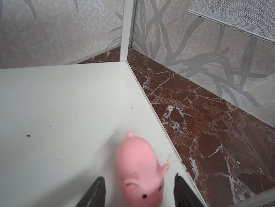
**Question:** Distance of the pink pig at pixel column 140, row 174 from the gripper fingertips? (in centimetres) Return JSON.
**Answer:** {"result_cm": 1.1}

